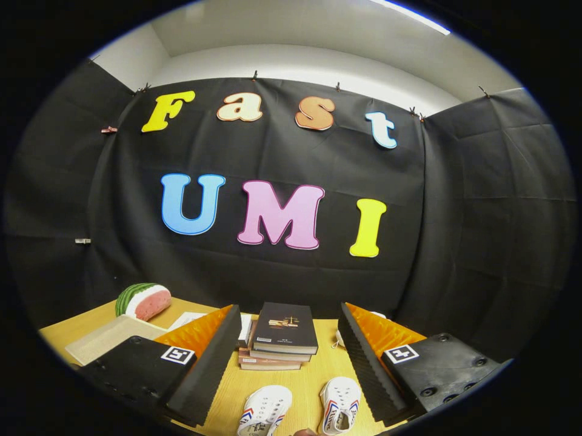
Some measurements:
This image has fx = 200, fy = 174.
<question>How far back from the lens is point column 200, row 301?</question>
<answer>83.0 centimetres.</answer>
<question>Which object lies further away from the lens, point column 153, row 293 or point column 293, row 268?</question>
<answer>Point column 293, row 268.</answer>
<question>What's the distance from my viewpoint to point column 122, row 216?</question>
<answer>76.6 centimetres.</answer>
